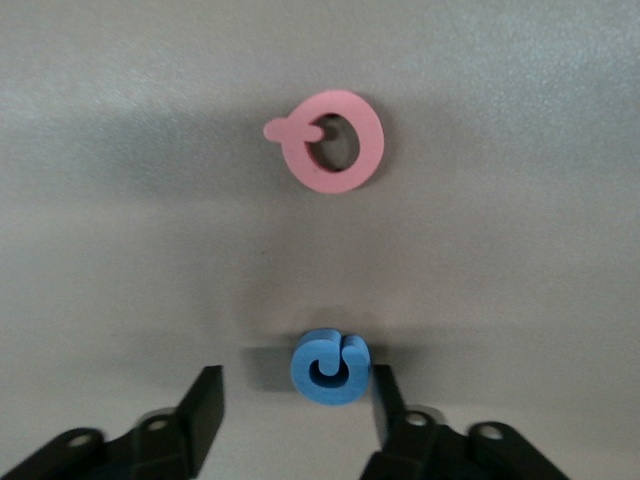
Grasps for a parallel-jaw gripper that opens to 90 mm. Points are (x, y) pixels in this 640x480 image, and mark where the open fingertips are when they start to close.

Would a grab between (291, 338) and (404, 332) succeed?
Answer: No

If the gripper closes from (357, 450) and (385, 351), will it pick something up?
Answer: No

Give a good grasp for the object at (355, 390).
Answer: [[267, 349], [396, 380]]

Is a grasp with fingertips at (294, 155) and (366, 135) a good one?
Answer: No

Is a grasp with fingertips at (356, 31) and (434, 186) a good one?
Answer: No

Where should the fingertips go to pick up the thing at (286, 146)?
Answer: [[296, 66], [367, 215]]

